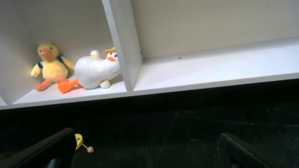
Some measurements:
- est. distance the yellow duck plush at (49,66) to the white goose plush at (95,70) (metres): 0.181
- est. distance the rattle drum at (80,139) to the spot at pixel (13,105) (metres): 0.198
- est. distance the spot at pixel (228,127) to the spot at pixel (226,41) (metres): 0.277
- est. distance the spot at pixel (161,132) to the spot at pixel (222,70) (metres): 0.189
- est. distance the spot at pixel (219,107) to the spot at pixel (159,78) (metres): 0.155
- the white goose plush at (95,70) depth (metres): 0.337
